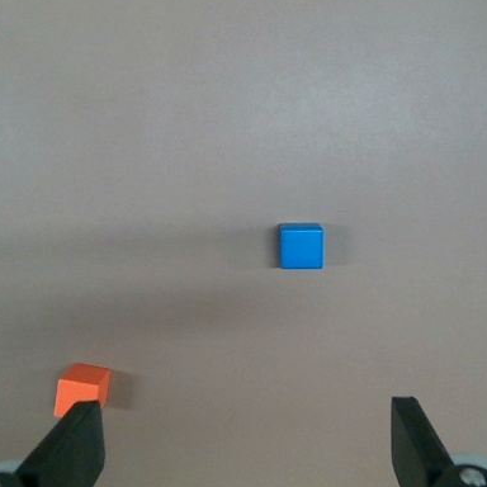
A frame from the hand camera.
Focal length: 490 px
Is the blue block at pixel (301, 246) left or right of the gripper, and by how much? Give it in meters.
0.040 meters right.
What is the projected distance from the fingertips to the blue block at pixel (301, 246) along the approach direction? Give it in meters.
0.413 meters.
